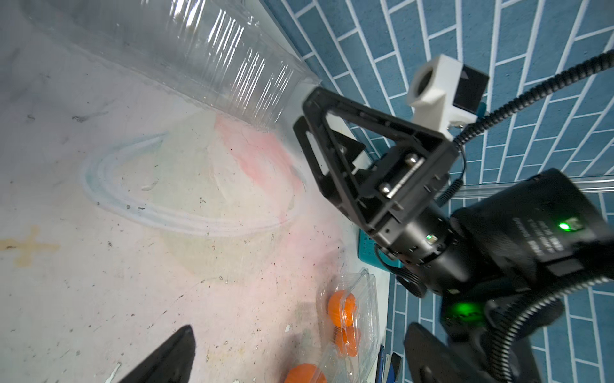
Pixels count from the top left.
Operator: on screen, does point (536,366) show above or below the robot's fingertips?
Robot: below
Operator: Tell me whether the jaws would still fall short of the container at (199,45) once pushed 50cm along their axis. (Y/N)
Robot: N
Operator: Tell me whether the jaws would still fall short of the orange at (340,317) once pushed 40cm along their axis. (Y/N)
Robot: N
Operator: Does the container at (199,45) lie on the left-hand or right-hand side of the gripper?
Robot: left
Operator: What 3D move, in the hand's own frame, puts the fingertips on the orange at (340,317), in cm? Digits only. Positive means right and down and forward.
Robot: +7.3, +25.9, +20.0
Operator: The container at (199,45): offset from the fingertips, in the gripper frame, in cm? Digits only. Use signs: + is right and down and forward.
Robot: -10.6, -12.6, +21.0
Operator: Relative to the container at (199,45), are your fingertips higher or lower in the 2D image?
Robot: lower
